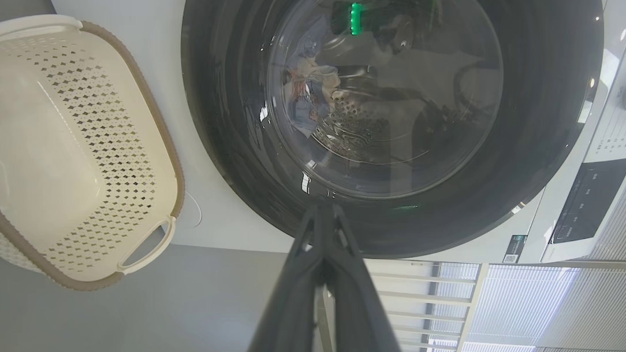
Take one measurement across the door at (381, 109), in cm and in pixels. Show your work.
Actual size ~ 43.8 cm
Edge pixels: (190, 109), (580, 109)
Size in pixels = 580 - 190 = 390 px
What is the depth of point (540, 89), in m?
0.287
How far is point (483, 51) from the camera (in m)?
0.307
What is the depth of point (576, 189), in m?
0.378
